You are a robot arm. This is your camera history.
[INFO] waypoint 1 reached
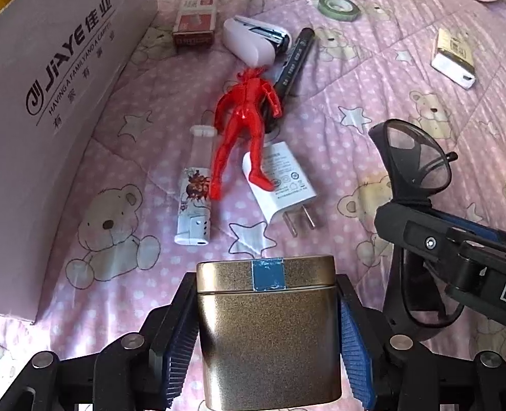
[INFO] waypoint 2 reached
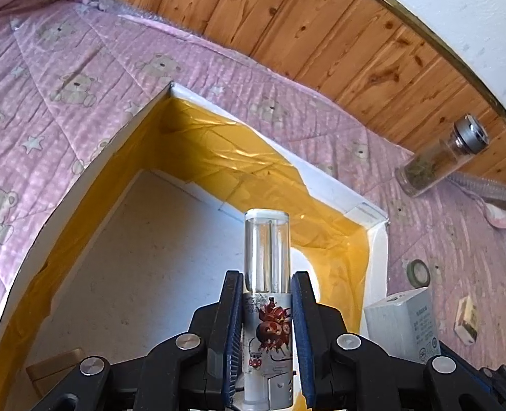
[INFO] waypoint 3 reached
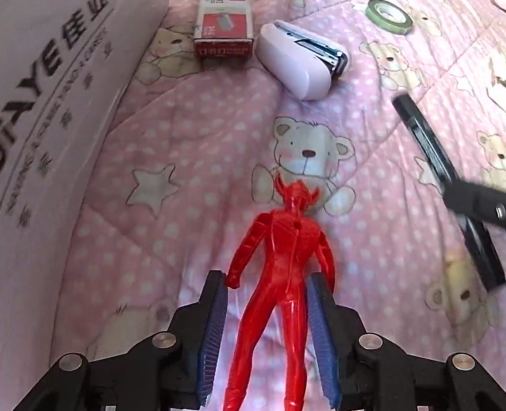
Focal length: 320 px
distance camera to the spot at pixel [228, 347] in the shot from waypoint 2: 8.0 cm
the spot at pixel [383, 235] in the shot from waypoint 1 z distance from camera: 14.7 cm
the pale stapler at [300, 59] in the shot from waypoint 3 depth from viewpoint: 17.2 cm
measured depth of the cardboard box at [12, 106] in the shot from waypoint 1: 11.3 cm
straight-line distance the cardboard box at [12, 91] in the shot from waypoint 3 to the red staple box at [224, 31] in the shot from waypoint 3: 14.6 cm
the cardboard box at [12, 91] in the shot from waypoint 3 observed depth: 6.7 cm
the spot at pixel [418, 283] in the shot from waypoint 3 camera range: 15.1 cm
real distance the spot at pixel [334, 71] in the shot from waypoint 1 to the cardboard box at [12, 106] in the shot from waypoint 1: 25.0 cm
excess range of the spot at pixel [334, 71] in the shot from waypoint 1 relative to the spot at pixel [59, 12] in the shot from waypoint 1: 13.6 cm
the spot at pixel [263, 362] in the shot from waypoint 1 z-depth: 9.2 cm
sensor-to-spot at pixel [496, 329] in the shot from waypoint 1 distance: 17.3 cm
